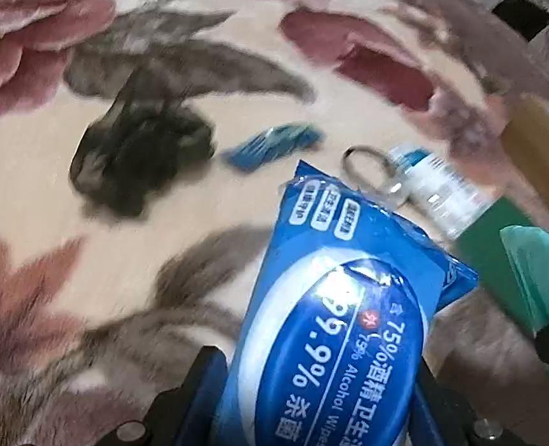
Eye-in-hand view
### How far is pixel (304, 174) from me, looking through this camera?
~0.13 m

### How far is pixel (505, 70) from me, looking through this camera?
~0.53 m

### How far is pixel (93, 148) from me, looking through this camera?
~0.23 m

